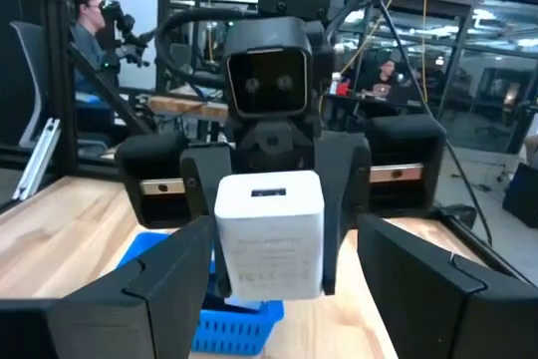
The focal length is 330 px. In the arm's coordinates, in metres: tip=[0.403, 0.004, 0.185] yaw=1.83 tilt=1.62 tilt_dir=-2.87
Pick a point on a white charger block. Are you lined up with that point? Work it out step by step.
White charger block: pixel (270, 203)
Going straight down, the gripper lands at: (293, 231)
Gap right in the picture ≈ -0.008 m
Gap up in the picture ≈ 0.001 m
Picture right, in the arm's axes = (cos(yaw), sin(yaw)) = (cos(1.83), sin(1.83)) = (-0.256, 0.967)
Picture up, in the arm's axes = (-sin(yaw), cos(yaw)) = (-0.967, -0.256)
Move = gap right × picture right + gap up × picture up = -0.008 × (-0.256, 0.967) + 0.001 × (-0.967, -0.256) = (0.001, -0.008) m
New position = tip + move = (0.403, 0.004) + (0.001, -0.008) = (0.404, -0.004) m
Length of the move = √(0.001² + (-0.008)²) = 0.008 m
Lined up (within 0.02 m)? 0.008 < 0.02, so yes
